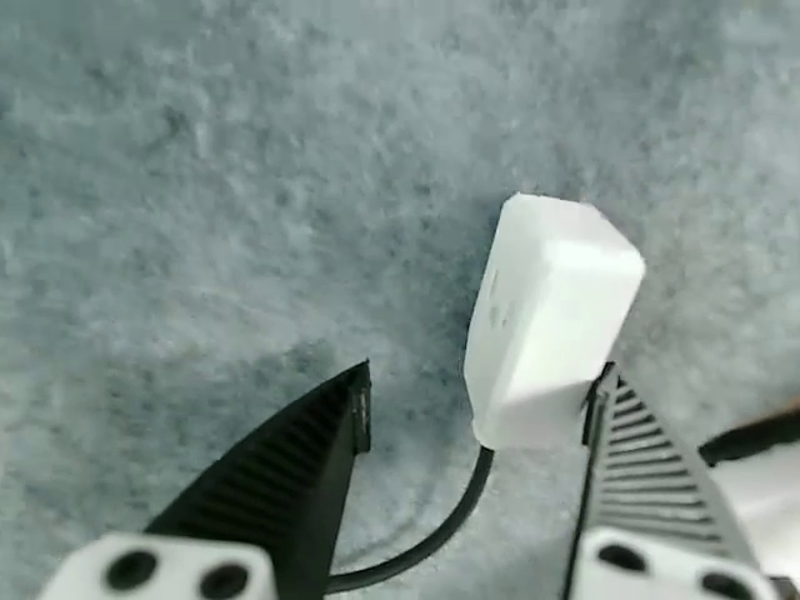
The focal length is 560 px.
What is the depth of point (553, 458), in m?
0.157
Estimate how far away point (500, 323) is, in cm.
11.4
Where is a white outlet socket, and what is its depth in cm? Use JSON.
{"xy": [550, 313], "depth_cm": 10.2}
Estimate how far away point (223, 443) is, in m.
0.148
